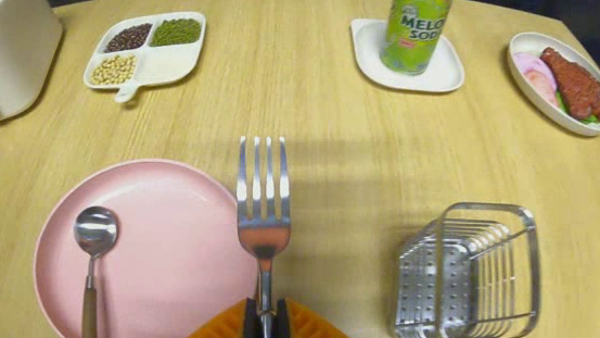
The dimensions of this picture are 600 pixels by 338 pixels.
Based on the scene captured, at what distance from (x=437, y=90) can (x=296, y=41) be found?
7.58 inches

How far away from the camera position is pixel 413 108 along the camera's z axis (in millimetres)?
376

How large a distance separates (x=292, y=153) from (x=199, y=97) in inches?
5.36

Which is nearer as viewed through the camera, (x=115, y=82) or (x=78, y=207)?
(x=78, y=207)

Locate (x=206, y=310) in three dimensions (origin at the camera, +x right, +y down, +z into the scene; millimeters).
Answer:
(-73, 132, 261)

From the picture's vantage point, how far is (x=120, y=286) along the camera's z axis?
26.7cm

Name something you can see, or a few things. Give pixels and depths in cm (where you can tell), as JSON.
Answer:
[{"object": "spoon", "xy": [92, 276], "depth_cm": 24.9}, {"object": "pink plate", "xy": [171, 265], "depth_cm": 28.0}, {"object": "fork", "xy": [264, 210]}, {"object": "wire cutlery holder", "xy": [470, 274]}]

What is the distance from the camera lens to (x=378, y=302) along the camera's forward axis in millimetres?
274

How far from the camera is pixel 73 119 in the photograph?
36.9 cm

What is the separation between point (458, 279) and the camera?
27.0cm

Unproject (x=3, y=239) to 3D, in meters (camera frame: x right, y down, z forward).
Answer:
(-0.322, 0.094, 0.284)

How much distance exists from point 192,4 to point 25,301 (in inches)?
20.83

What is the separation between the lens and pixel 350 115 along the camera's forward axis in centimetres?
37.1

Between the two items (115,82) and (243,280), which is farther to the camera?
(115,82)

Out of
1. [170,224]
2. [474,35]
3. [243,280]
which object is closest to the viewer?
[243,280]

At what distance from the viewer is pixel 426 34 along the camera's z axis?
0.332 metres

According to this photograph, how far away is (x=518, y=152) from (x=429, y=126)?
11.2 centimetres

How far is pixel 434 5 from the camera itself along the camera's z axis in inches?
11.61
